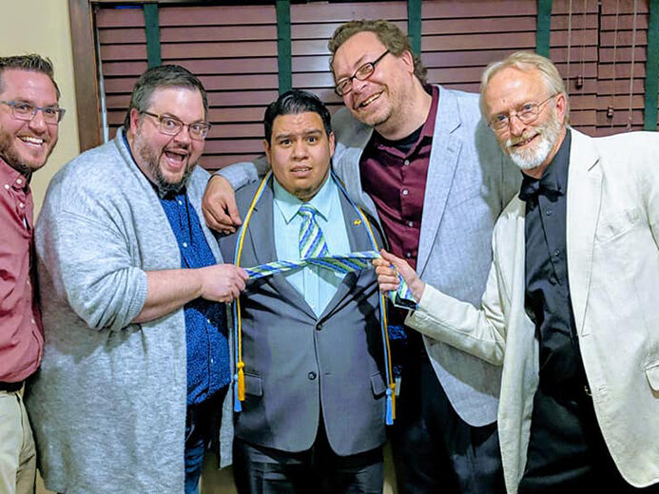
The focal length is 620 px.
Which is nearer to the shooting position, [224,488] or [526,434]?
[526,434]

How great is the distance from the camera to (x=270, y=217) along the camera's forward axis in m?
1.88

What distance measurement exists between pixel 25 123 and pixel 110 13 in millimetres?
802

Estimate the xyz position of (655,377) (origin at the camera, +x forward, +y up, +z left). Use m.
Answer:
(1.54, -0.33, -0.81)

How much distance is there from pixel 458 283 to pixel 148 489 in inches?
42.0

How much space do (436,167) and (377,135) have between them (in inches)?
11.2

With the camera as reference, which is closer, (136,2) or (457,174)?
(457,174)

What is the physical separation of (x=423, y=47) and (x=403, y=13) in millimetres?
140

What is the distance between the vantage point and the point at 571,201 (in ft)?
5.30

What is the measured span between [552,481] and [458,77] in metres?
1.39

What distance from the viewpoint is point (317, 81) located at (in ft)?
7.47

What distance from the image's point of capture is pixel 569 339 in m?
1.64

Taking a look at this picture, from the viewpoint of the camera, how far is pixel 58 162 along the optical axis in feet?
7.26

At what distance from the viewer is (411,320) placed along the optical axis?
1813mm

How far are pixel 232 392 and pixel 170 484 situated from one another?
0.31 m

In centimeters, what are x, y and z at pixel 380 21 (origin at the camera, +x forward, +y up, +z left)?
(202, 74, -17)

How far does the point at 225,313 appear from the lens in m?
1.89

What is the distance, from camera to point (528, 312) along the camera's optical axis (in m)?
1.73

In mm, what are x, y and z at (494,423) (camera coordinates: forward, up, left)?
(1880, -536, -502)

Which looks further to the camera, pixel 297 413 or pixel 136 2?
pixel 136 2

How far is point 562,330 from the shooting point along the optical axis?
5.41 feet
